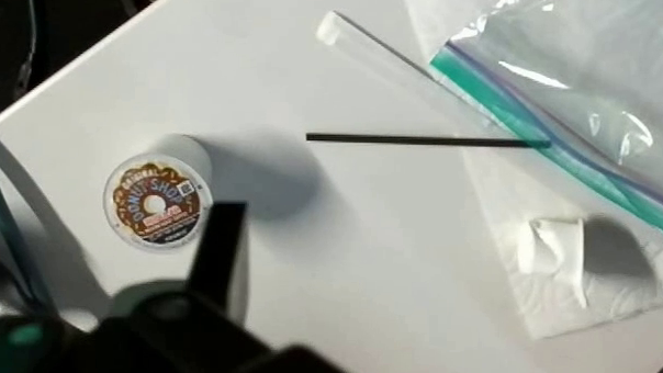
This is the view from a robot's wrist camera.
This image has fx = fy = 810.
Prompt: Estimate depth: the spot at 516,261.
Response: 16.4 inches

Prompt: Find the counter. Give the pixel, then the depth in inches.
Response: 464,247, 16.4 inches

